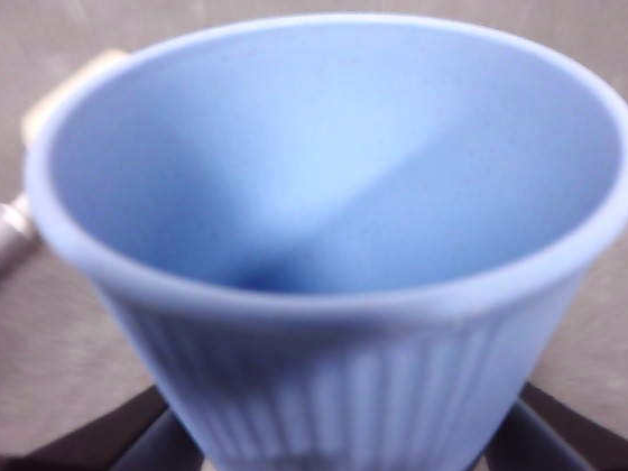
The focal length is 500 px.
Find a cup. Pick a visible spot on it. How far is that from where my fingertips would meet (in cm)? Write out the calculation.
Where the fingertips would meet: pixel (346, 365), depth ≈ 13.4 cm
Cup: pixel (339, 221), depth ≈ 12.5 cm
Ahead = object depth − fingertip depth = 12.5 − 13.4 = -0.9 cm
Right of the fingertips ≈ -0.2 cm
Down from the fingertips ≈ -3.7 cm
Total distance = √(ahead² + right² + down²) = √((-0.9)² + (-0.2)² + (-3.7)²) = 3.8 cm
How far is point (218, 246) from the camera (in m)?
0.11
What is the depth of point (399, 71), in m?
0.10
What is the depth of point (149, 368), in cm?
6.8
